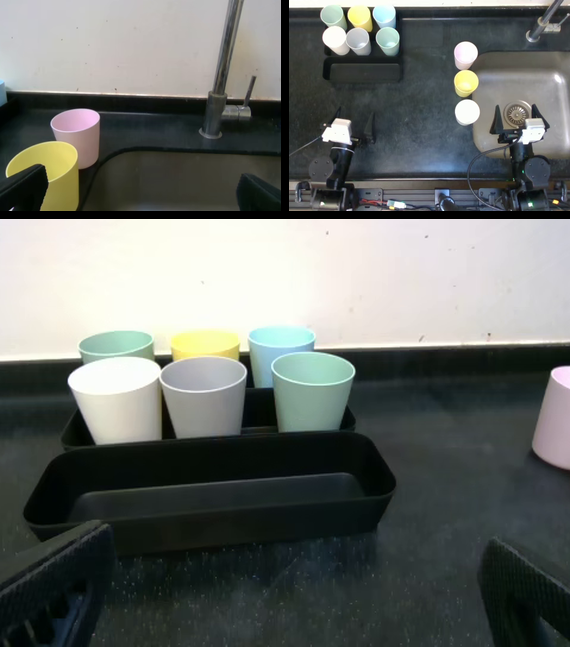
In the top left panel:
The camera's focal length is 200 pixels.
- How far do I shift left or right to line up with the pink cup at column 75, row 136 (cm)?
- left 10.1 cm
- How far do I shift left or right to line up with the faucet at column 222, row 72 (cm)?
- right 14.5 cm
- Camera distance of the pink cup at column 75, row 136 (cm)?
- 29.2 cm
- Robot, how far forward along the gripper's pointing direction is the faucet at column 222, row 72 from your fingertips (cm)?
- 29.0 cm
